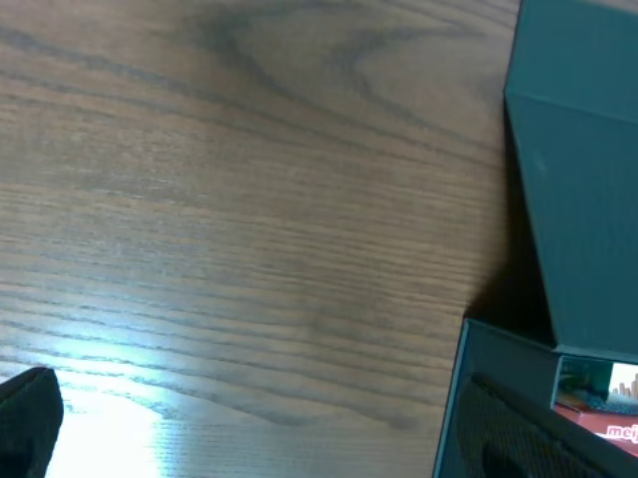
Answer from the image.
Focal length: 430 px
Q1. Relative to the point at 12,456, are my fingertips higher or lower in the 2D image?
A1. In the 2D image, the fingertips appear higher than the point at 12,456.

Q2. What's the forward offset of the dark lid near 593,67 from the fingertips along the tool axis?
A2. That'd be 27.0 cm.

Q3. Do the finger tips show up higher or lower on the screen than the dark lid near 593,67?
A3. The finger tips are lower in the camera image.

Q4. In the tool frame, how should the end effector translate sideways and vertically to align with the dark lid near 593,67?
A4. Go 25.0 cm to the right and 4.8 cm up.

